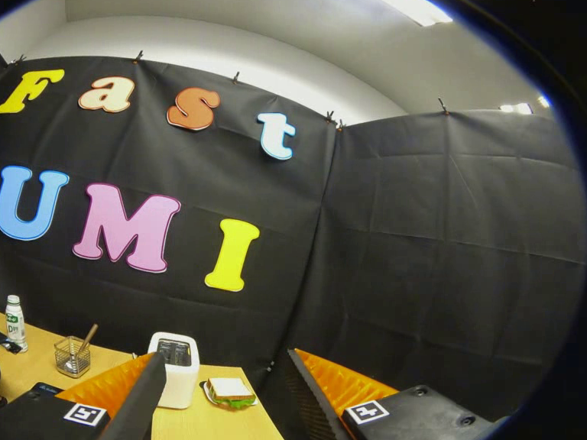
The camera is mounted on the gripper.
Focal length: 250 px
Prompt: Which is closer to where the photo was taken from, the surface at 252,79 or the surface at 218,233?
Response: surface at 218,233

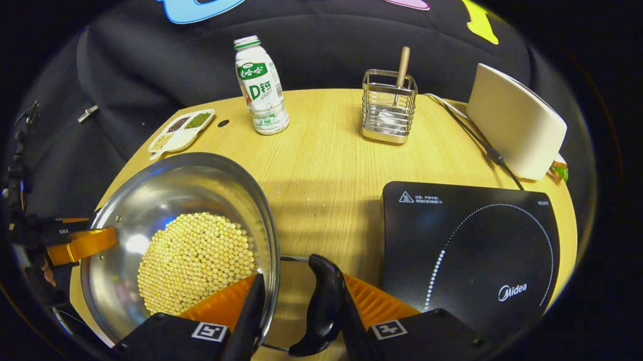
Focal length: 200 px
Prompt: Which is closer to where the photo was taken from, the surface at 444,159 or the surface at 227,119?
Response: surface at 444,159

